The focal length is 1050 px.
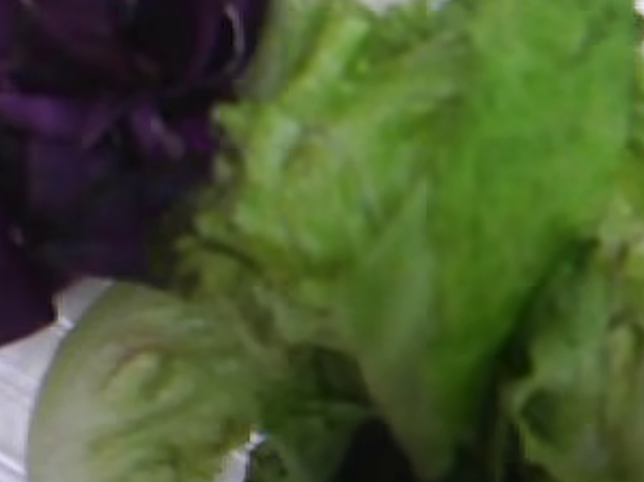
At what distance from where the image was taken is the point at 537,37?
0.101 meters

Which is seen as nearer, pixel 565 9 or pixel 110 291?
pixel 565 9

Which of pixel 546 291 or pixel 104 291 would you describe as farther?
pixel 104 291

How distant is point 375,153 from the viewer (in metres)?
0.104

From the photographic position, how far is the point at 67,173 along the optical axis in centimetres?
12.5

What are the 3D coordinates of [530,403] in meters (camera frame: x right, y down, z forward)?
(0.020, 0.016, 0.100)

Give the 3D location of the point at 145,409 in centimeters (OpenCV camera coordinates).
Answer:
(-2.2, 2.1, 13.6)

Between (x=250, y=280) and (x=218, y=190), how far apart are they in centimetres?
1.0

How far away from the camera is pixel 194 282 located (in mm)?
118

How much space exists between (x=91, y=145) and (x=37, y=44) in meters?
0.015

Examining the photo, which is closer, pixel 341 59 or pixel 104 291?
pixel 341 59

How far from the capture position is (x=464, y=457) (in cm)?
10.0

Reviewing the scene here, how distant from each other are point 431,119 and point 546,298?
21mm

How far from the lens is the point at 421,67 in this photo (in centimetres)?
10.6

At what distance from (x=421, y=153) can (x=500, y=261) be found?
0.013 meters

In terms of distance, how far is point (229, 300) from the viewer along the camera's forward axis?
11.7cm

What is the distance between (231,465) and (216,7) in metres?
0.047

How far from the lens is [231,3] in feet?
0.366

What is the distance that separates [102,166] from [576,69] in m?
0.055

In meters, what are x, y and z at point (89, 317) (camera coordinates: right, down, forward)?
(-0.029, 0.010, 0.136)

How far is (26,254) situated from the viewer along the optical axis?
12.5 cm
